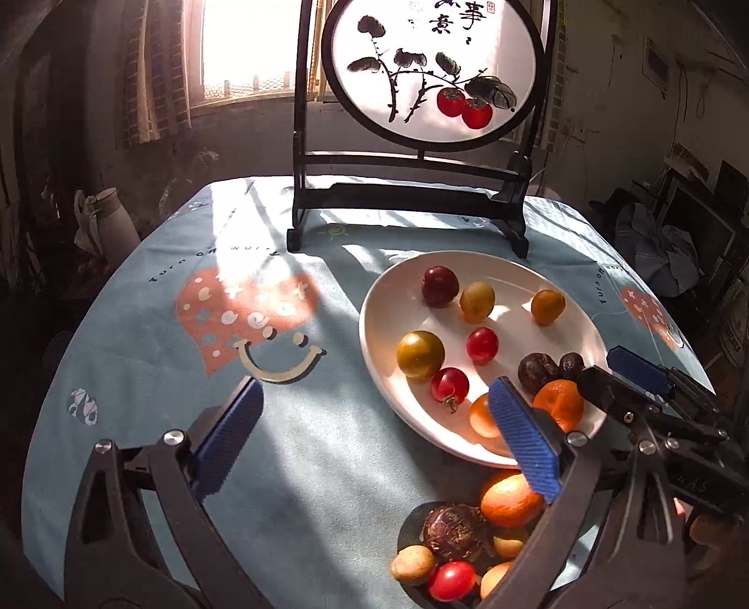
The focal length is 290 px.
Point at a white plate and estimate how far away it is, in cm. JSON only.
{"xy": [393, 309], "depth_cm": 27.6}
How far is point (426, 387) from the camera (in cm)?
21.9
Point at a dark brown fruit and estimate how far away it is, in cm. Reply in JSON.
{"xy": [570, 364], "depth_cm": 19.9}
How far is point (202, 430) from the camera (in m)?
0.07
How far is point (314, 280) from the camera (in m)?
0.31
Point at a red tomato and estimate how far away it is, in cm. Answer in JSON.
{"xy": [482, 345], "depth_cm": 23.0}
